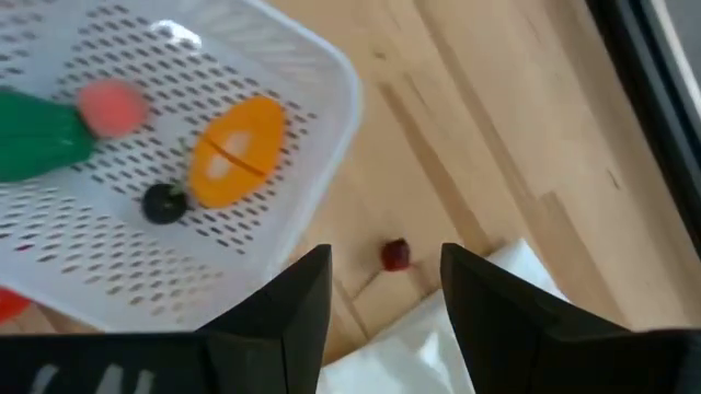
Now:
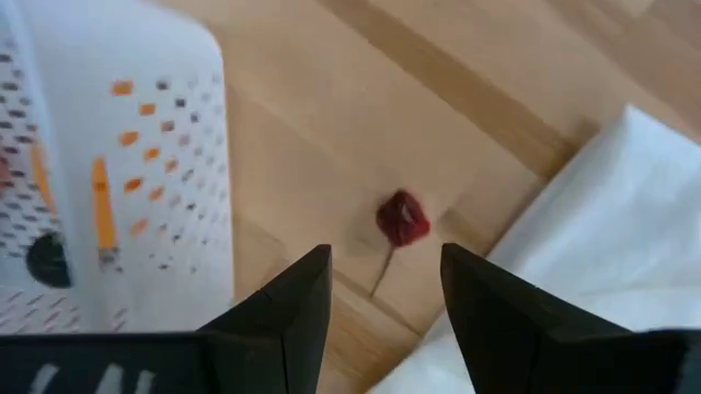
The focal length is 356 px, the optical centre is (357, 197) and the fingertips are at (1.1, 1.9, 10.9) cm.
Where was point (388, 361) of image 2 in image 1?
[339, 352]
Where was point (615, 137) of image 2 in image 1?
[512, 251]
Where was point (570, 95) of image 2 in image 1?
[498, 222]
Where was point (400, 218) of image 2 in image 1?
[398, 253]
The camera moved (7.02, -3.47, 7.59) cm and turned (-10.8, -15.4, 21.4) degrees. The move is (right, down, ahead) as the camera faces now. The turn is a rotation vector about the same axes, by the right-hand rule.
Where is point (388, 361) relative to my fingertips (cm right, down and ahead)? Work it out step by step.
In image 1: (339, 352)
Lens distortion: small
Corrected for the turn = (339, 352) rotated by (10.8, 15.4, -21.4) degrees = (477, 262)
Parallax in y = 262 - 361 = -99 px
Pixels from centre = 262 - 197 = 65 px
Depth = (focal length · move down - pixels from centre · move ahead) / parallax = (356 · (-3.47) - 65 · 7.59) / (-99) = (-1235.32 - 493.35) / (-99) = -1728.67 / (-99) = 17.5 cm
Right of the camera = (x - centre x) · depth / focal length = (388 - 357) · 17.5 / 356 = 1.5 cm
Down from the camera = (y - centre y) · depth / focal length = (361 - 197) · 17.5 / 356 = 8.1 cm
Offset = (right, down, depth) - fingertips = (1.5, 8.1, 17.5) - (1.1, 1.9, 10.9) = (0.4, 6.2, 6.6) cm
Between the fingers? no
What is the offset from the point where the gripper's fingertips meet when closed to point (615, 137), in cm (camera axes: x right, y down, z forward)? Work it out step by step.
In image 1: (512, 251)
Lens distortion: small
Corrected for the turn = (512, 251) rotated by (10.8, 15.4, -21.4) degrees = (642, 97)
Parallax in y = 97 - 137 = -40 px
Pixels from centre = 97 - 197 = -100 px
Depth = (focal length · move down - pixels from centre · move ahead) / parallax = (356 · (-3.47) - (-100) · 7.59) / (-40) = (-1235.32 - (-759)) / (-40) = -476.32 / (-40) = 11.9 cm
Right of the camera = (x - centre x) · depth / focal length = (615 - 357) · 11.9 / 356 = 8.6 cm
Down from the camera = (y - centre y) · depth / focal length = (137 - 197) · 11.9 / 356 = -2.0 cm
Offset = (right, down, depth) - fingertips = (8.6, -2.0, 11.9) - (1.1, 1.9, 10.9) = (7.5, -3.9, 1.0) cm
Between the fingers? no
